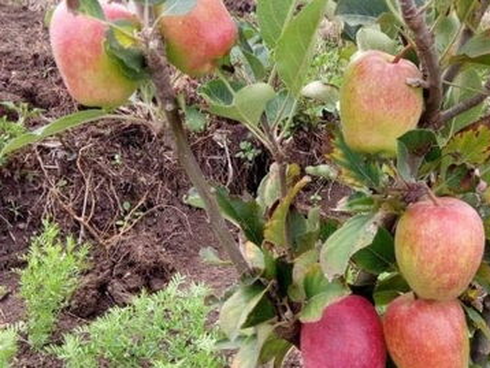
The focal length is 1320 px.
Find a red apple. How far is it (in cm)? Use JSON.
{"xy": [378, 103], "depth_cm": 97.5}
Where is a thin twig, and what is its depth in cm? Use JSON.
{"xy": [186, 152], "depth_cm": 102.5}
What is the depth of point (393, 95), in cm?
96.9
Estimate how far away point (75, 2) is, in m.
0.913
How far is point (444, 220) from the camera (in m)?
0.987
